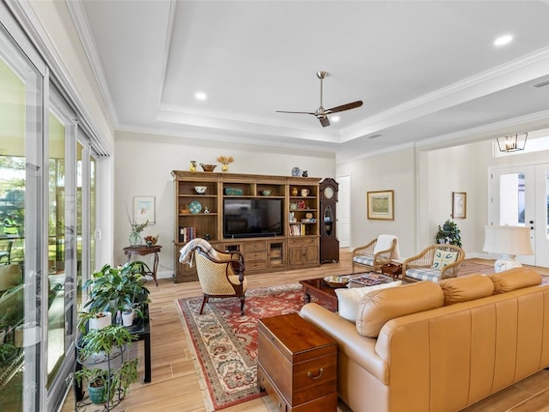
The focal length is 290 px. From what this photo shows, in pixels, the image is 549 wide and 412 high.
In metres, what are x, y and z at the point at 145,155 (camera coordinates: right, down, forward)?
(-2.37, -0.93, 5.42)

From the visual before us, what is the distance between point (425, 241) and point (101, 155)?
6.57m

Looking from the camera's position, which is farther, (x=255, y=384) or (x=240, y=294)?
(x=240, y=294)

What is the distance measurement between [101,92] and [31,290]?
2798 millimetres

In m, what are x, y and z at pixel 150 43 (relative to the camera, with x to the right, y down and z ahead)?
(-1.14, -1.50, 2.71)

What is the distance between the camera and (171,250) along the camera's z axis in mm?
5548

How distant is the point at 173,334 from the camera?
313 cm

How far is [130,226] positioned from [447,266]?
16.6ft

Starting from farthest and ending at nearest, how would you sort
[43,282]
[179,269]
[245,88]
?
[179,269]
[245,88]
[43,282]

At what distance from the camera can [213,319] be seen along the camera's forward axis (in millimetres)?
3461

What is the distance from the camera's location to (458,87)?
13.3 feet

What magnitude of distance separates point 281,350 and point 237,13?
9.12ft

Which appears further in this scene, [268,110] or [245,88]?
[268,110]

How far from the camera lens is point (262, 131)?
585 cm

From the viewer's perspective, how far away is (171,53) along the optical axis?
3307mm

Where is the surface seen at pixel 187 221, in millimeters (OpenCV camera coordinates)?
(-1641, 306, 5596)

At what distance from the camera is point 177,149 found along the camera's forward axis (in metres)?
5.64

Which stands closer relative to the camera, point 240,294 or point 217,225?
point 240,294

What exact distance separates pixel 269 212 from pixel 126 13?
4.22 metres

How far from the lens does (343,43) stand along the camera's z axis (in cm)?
308

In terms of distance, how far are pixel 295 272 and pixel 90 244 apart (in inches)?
143

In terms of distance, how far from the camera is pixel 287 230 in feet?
20.2

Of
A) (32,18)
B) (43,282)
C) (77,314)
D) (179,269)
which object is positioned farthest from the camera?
(179,269)
